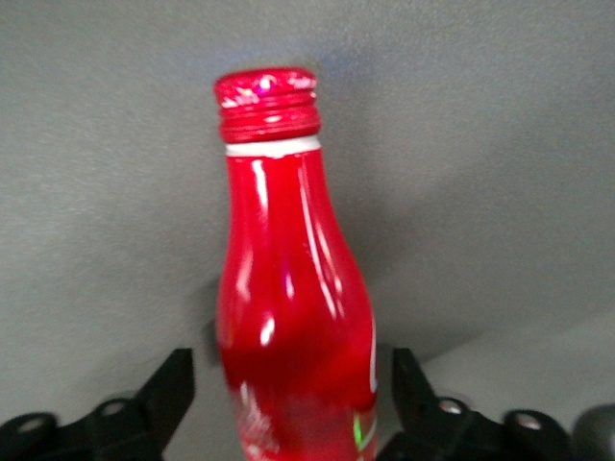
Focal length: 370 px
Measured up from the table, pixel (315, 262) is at 1.1in.
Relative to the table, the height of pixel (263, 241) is 1.1in.
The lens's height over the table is 5.2in.
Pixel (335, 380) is 1.4in above the table.
